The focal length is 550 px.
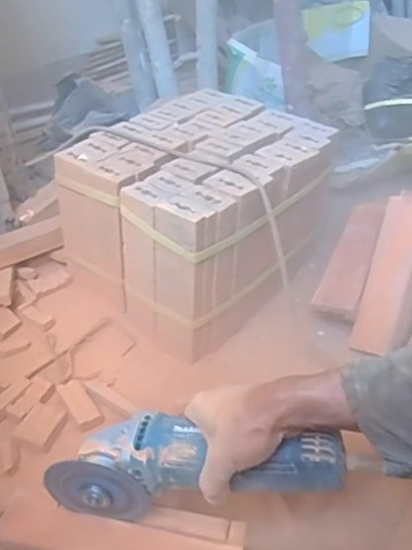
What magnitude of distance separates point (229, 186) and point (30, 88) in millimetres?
1145

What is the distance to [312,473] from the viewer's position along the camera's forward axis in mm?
470

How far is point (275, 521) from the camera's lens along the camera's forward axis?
573mm

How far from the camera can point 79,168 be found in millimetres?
742

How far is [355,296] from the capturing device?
0.81 m

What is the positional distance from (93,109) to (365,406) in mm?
929

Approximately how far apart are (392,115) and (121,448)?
980 millimetres

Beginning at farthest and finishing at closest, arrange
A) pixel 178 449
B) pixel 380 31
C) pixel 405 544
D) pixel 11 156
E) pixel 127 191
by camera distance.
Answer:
pixel 380 31
pixel 11 156
pixel 127 191
pixel 405 544
pixel 178 449

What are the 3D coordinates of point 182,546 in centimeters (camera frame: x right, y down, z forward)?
(-2.2, 25.3, 51.8)

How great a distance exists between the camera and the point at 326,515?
0.57 metres

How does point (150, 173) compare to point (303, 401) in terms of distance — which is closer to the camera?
point (303, 401)

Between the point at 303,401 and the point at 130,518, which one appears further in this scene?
the point at 130,518

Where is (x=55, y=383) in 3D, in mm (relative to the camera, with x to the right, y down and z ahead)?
(-201, 145, 735)

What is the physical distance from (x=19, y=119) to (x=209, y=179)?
824 mm

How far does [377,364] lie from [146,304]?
0.41m

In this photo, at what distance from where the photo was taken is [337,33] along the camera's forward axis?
56.71 inches

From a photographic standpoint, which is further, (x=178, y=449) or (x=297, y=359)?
(x=297, y=359)

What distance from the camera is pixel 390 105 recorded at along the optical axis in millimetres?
1166

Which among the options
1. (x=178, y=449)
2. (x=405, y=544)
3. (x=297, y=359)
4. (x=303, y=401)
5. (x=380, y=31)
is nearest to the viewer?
(x=303, y=401)

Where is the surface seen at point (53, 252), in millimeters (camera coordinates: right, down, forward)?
(-255, -38, 917)

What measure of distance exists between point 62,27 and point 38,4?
8.1 centimetres

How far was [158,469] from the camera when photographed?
0.50 metres

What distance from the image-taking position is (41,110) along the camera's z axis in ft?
4.31
